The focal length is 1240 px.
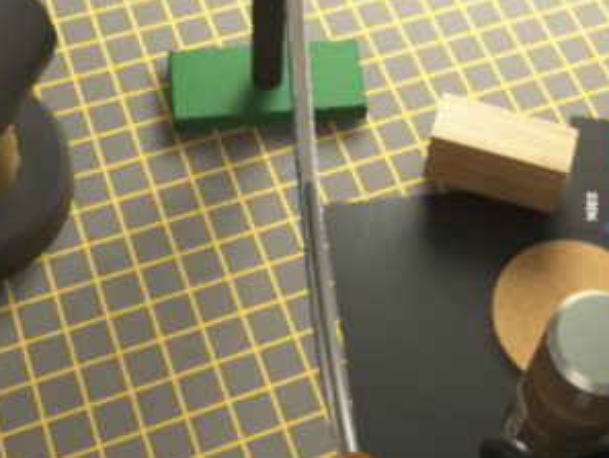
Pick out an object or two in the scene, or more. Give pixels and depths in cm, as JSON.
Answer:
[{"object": "block", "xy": [499, 153], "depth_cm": 72.1}, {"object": "can", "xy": [583, 374], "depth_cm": 56.4}]

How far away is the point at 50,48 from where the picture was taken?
0.665 m

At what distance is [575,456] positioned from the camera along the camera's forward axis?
1.926 ft

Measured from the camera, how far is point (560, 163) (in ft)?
2.359

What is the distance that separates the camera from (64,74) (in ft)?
2.612
